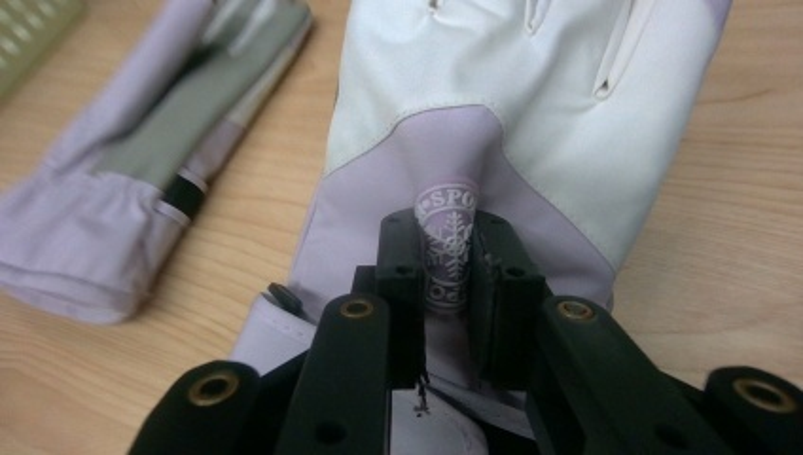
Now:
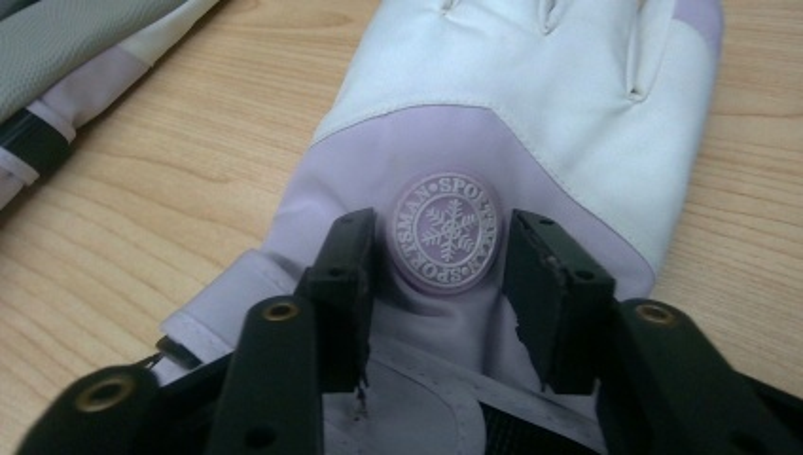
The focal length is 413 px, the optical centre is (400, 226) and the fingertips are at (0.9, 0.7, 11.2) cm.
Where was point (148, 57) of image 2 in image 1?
[243, 122]
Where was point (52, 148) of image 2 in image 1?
[195, 199]
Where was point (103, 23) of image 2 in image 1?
[216, 104]
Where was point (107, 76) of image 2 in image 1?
[220, 142]
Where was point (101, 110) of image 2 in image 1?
[219, 167]
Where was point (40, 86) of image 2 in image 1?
[183, 157]
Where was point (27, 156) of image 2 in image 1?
[182, 207]
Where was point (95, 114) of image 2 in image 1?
[216, 170]
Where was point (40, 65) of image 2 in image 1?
[182, 142]
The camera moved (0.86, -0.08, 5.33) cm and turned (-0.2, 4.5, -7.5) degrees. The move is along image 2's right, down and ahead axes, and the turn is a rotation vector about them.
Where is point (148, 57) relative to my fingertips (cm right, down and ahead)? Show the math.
In image 1: (243, 122)
Lens distortion: small
Corrected for the turn = (243, 122) rotated by (0.2, -4.5, 7.5) degrees = (220, 95)
Disparity in x = 220 - 148 = 72 px
Pixels from centre = 220 - 400 = -180 px
Depth = (focal length · move right - pixels from centre · move ahead) / disparity = (413 · 0.86 - (-180) · 5.33) / 72 = (355.18 - (-959.4)) / 72 = 1314.58 / 72 = 18.3 cm
Right of the camera = (x - centre x) · depth / focal length = (148 - 400) · 18.3 / 413 = -11.2 cm
Down from the camera = (y - centre y) · depth / focal length = (57 - 226) · 18.3 / 413 = -7.5 cm
From the fingertips = (right, down, depth) - fingertips = (-11.2, -7.5, 18.3) - (0.9, 0.7, 11.2) = (-12.1, -8.2, 7.1) cm
Between the fingers? no
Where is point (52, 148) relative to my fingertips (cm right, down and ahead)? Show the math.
In image 1: (195, 199)
Lens distortion: small
Corrected for the turn = (195, 199) rotated by (0.2, -4.5, 7.5) degrees = (159, 166)
Disparity in x = 159 - 52 = 107 px
Pixels from centre = 159 - 400 = -241 px
Depth = (focal length · move right - pixels from centre · move ahead) / disparity = (413 · 0.86 - (-241) · 5.33) / 107 = (355.18 - (-1284.53)) / 107 = 1639.71 / 107 = 15.3 cm
Right of the camera ≈ -13.1 cm
Down from the camera ≈ -2.9 cm
From the fingertips = (right, down, depth) - fingertips = (-13.1, -2.9, 15.3) - (0.9, 0.7, 11.2) = (-14.0, -3.6, 4.1) cm
Between the fingers? no
